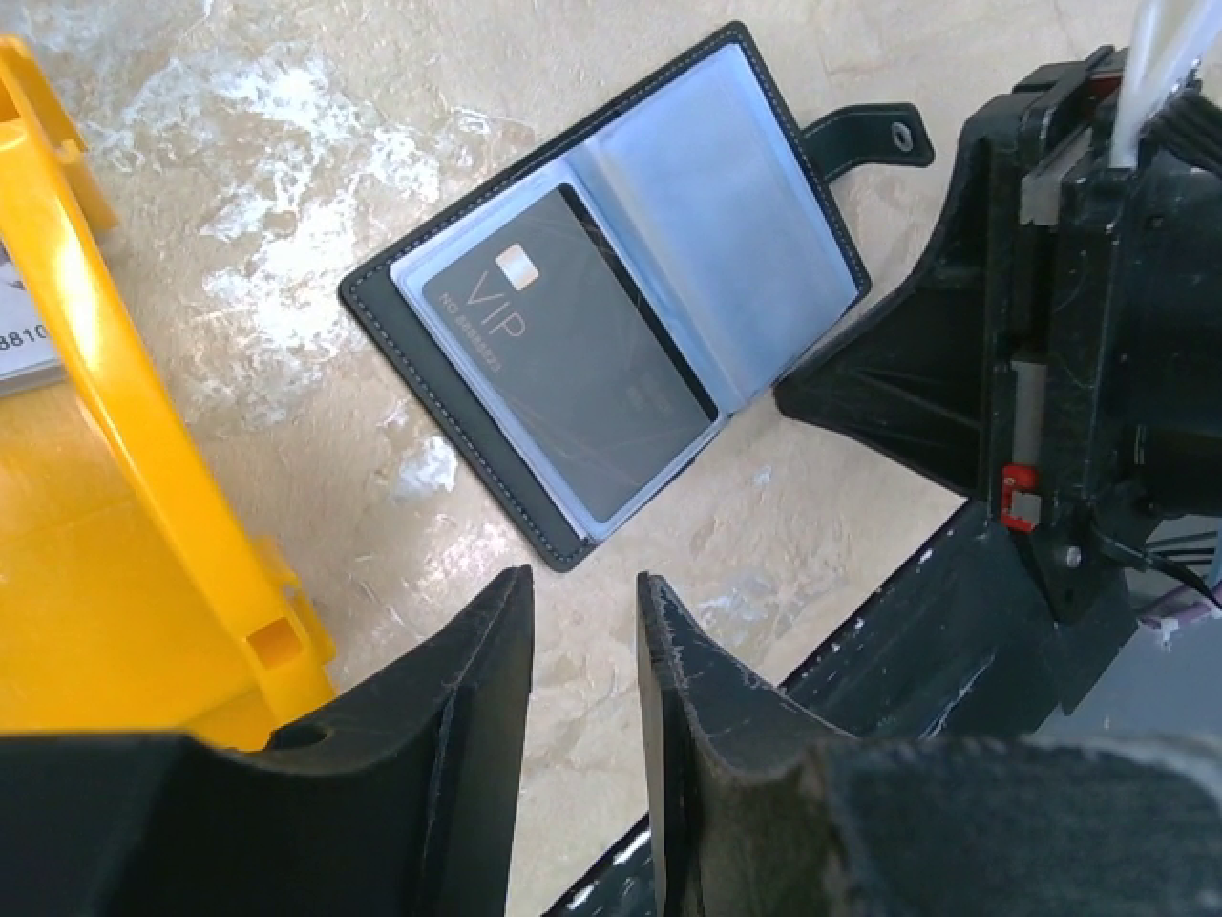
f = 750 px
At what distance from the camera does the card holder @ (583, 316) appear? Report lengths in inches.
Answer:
8.4 in.
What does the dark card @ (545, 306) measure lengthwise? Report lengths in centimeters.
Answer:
Roughly 8.4 cm.
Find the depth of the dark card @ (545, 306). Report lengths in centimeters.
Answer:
Close to 20.8 cm.
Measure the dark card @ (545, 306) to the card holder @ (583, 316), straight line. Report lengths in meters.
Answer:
Just about 0.012 m.
